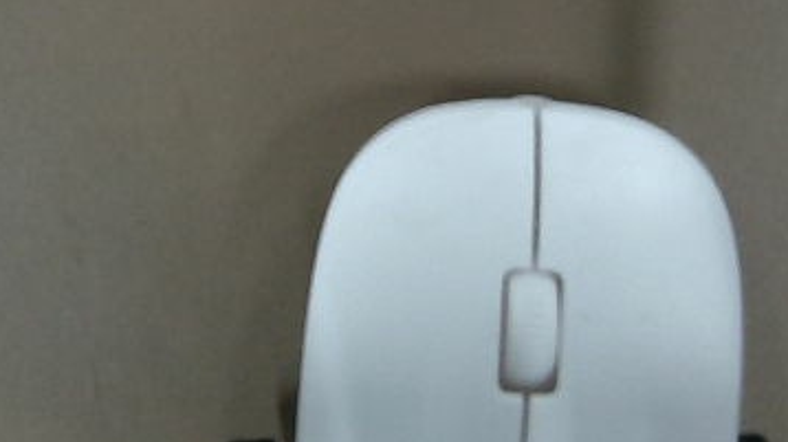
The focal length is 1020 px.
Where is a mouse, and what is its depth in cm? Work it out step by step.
Location: (516, 434)
Edges: (302, 367), (738, 380)
Size in pixels = √((738 - 302)² + (380 - 367)²) = 436 px
Physical size ≈ 5.7 cm
Distance = focal length · physical size / size in pixels = 1020 · 5.7 / 436 = 13.3 cm
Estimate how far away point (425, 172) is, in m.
0.134
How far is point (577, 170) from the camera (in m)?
0.134
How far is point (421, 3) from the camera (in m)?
0.142
